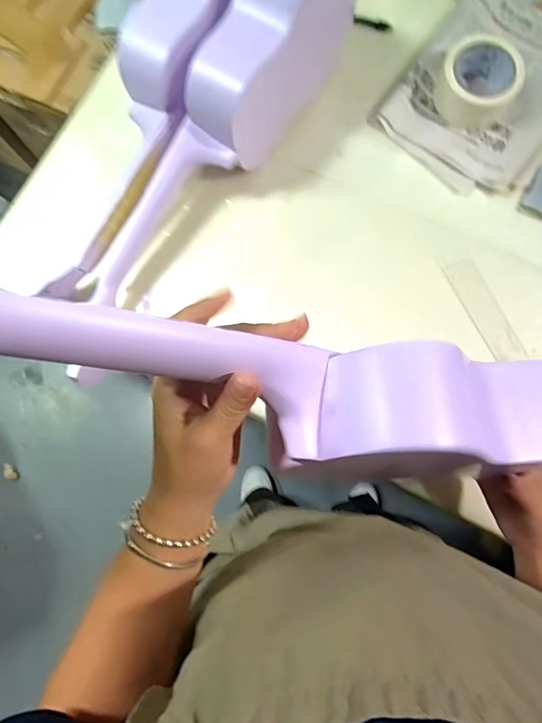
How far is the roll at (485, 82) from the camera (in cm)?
58.3
